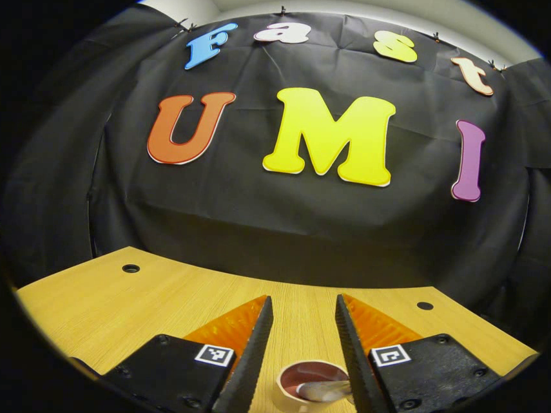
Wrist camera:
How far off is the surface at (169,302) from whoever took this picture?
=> Approximately 33.5cm
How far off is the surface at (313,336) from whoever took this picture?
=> Approximately 29.4cm
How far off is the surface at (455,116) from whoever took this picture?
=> Approximately 44.6cm
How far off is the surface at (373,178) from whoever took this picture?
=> Approximately 49.4cm
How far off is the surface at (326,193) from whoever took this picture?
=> Approximately 51.3cm
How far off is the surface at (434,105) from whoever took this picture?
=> Approximately 45.5cm
